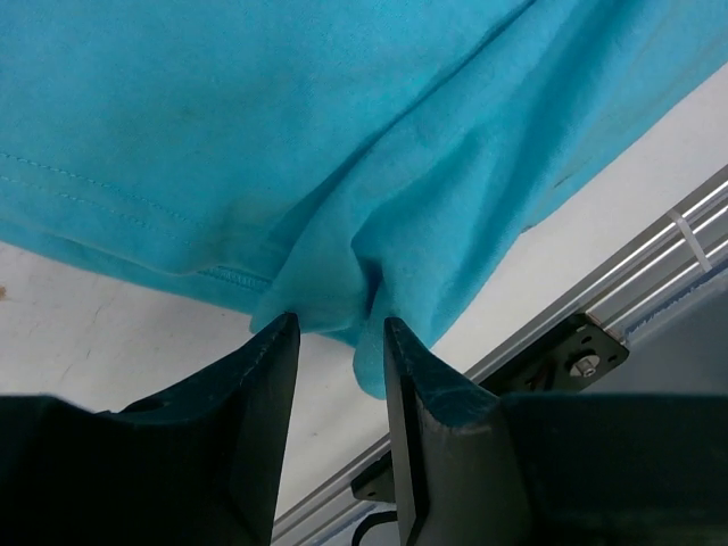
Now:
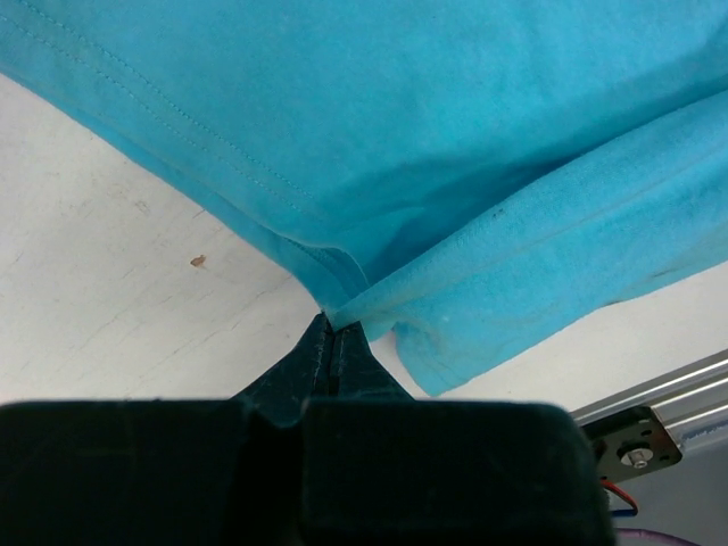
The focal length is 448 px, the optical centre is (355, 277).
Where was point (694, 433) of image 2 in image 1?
[635, 326]
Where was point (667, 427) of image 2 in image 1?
[606, 328]
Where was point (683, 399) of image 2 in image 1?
[615, 295]
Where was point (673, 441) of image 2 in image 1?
[616, 340]
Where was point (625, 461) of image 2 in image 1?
[573, 372]
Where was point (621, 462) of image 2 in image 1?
[570, 374]
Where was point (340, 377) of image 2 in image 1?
on the gripper
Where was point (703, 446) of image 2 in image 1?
[647, 335]
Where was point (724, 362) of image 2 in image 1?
[644, 246]
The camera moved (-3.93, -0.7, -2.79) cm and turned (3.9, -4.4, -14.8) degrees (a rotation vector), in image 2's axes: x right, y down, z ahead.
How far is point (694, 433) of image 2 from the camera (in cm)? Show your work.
In image 1: (635, 326)
Lens distortion: small
Without the rotation = (635, 326) rotated by (-3.9, 4.4, 14.8) degrees = (662, 440)
Disparity in x = 662 − 694 = -32 px
Pixels from centre = 662 − 355 = 307 px
Depth = (focal length × move right − pixels from centre × move ahead) / disparity = (448 × (-3.93) − 307 × (-2.79)) / (-32) = (-1760.64 − (-856.53)) / (-32) = -904.11 / (-32) = 28.3 cm
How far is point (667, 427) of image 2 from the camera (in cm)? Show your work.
In image 1: (606, 328)
Lens distortion: small
Without the rotation = (606, 328) rotated by (-3.9, 4.4, 14.8) degrees = (630, 433)
Disparity in x = 630 − 667 = -37 px
Pixels from centre = 630 − 355 = 275 px
Depth = (focal length × move right − pixels from centre × move ahead) / disparity = (448 × (-3.93) − 275 × (-2.79)) / (-37) = (-1760.64 − (-767.25)) / (-37) = -993.39 / (-37) = 26.8 cm
